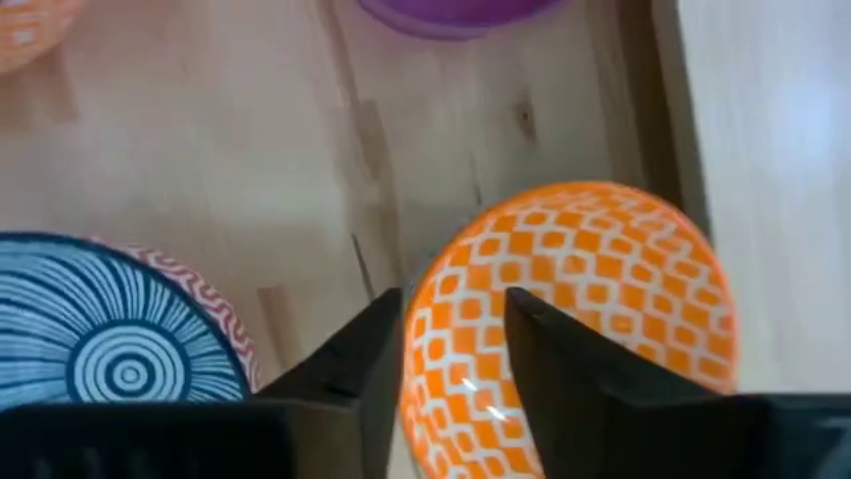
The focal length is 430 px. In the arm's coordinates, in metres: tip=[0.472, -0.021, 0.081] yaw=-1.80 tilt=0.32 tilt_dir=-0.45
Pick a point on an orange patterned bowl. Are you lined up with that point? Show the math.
Orange patterned bowl: pixel (599, 293)
Going straight down, the gripper lands at: (444, 285)
Gap right in the picture ~ 0.058 m
Gap up in the picture ~ -0.004 m
Picture right, in the arm's axes = (cos(yaw), sin(yaw)) = (cos(-1.80), sin(-1.80)) = (-0.227, -0.974)
Picture up, in the arm's axes = (-sin(yaw), cos(yaw)) = (0.974, -0.227)
Move = gap right * picture right + gap up * picture up = 0.058 * (-0.227, -0.974) + (-0.004) * (0.974, -0.227) = (-0.017, -0.056) m
Goal = tip + move = (0.472, -0.021) + (-0.017, -0.056) = (0.455, -0.077) m
Length of the move = sqrt((-0.017)**2 + (-0.056)**2) = 0.059 m
Lined up (within 0.02 m)? 0.059 >= 0.02, so no
